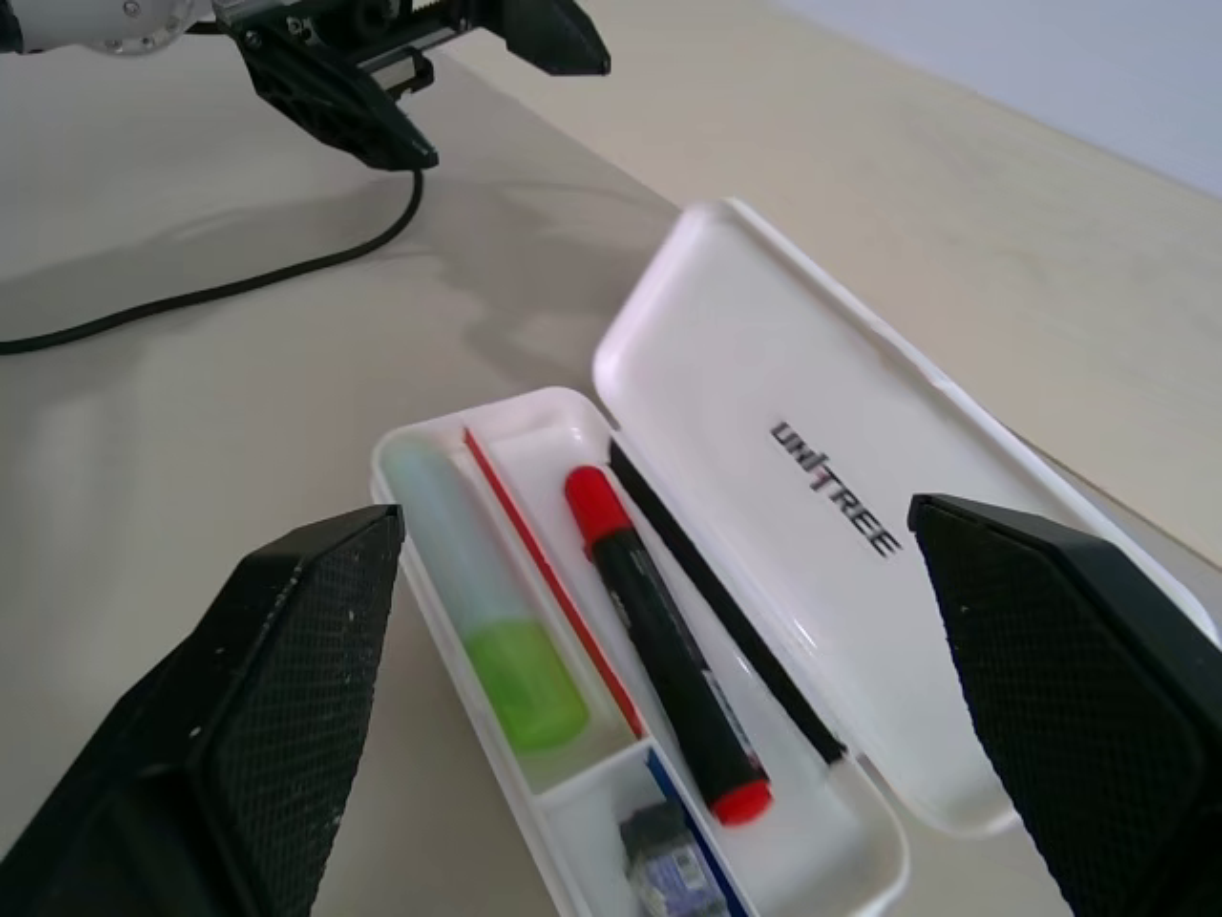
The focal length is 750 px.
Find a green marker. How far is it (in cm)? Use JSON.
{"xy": [537, 702], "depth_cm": 20.0}
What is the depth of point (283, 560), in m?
0.075
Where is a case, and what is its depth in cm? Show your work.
Pixel: (783, 421)
Opposite edges: (594, 376), (926, 821)
Apparent size = √((926 - 594)² + (821 - 376)²) = 555 px
Actual size ≈ 16.8 cm
Distance = focal length · actual size / apparent size = 750 · 16.8 / 555 = 22.7 cm
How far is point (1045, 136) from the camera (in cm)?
53.6
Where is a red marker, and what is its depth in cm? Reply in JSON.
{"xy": [732, 782], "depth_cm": 18.7}
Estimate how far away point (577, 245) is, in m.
0.359
